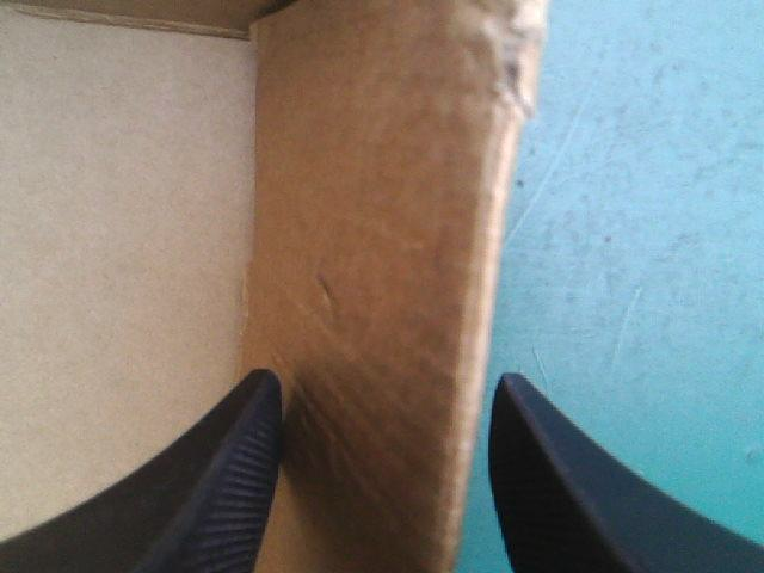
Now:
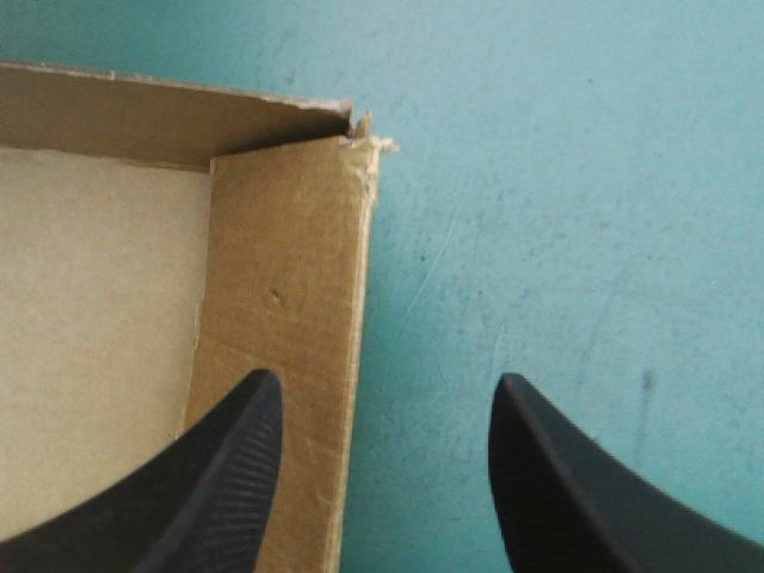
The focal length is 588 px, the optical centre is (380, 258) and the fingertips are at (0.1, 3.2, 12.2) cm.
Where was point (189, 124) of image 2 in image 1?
out of view
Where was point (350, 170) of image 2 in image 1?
[468, 21]
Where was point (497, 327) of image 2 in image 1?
[629, 293]
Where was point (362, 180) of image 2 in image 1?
[498, 51]
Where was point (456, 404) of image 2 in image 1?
[556, 403]
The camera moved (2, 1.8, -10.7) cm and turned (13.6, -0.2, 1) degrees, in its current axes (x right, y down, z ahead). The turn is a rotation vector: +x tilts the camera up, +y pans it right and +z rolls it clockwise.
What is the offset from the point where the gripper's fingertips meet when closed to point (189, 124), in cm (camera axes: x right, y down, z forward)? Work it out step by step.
In image 1: out of view, so can't triangulate
Depth by eye ≈ 20.8 cm
Right of the camera = (x - centre x) × depth / focal length = (189 - 380) × 20.8 / 588 = -6.8 cm
Down from the camera = (y - centre y) × depth / focal length = (124 - 258) × 20.8 / 588 = -4.7 cm
Offset = (right, down, depth) - fingertips = (-6.8, -4.7, 20.8) - (0.1, 3.2, 12.2) = (-6.9, -7.9, 8.6) cm
Between the fingers? no
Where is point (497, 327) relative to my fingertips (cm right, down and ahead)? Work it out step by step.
In image 1: (629, 293)
Lens distortion: small
Without the rotation = (629, 293) rotated by (-13.6, 0.2, -1) degrees = (644, 433)
Disparity in x = 644 - 497 = 147 px
Pixels from centre = 644 - 380 = 264 px
Depth = (focal length × move right - pixels from centre × move ahead) / disparity = (588 × 2 - 264 × (-10.7)) / 147 = (1176 - (-2824.8)) / 147 = 4000.8 / 147 = 27.2 cm
Right of the camera = (x - centre x) × depth / focal length = (497 - 380) × 27.2 / 588 = 5.4 cm
Down from the camera = (y - centre y) × depth / focal length = (327 - 258) × 27.2 / 588 = 3.2 cm
Offset = (right, down, depth) - fingertips = (5.4, 3.2, 27.2) - (0.1, 3.2, 12.2) = (5.3, 0.0, 15.0) cm
Between the fingers? no
